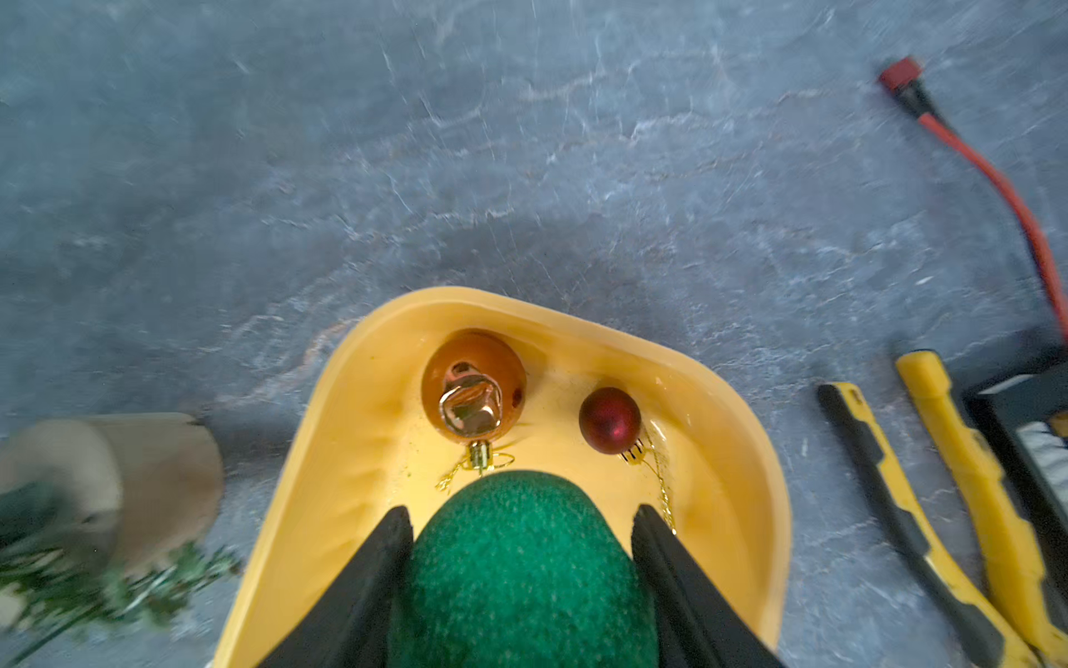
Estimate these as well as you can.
Would tapping the yellow tray at pixel [358, 405] from the right move it closer to the middle of the image?

no

Towing the small red ornament at pixel [610, 421] and the glittery green ornament at pixel [520, 568] away from the lens together, is the small red ornament at pixel [610, 421] the trailing one?

no

Which of the amber-orange ornament at pixel [473, 387] or the glittery green ornament at pixel [520, 568] could the wrist camera touch with a longer straight move?

the amber-orange ornament

